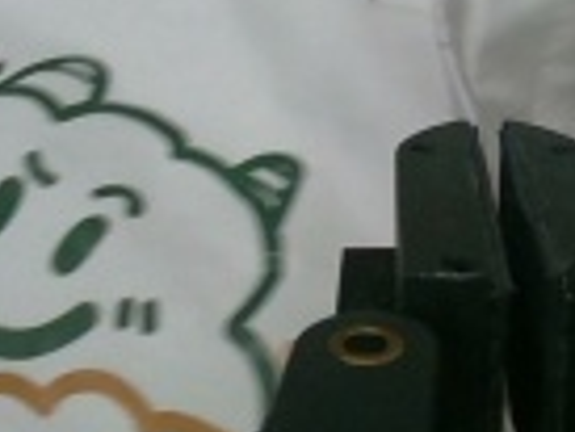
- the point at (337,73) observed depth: 203 millimetres
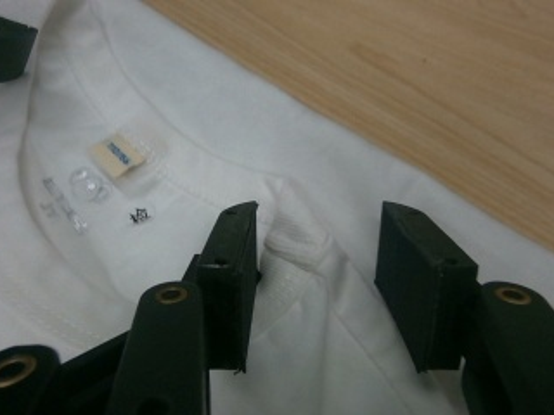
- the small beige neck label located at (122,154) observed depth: 112 millimetres
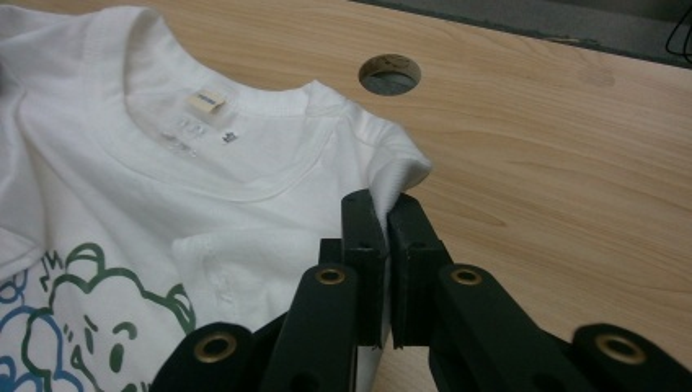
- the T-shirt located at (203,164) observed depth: 178 millimetres
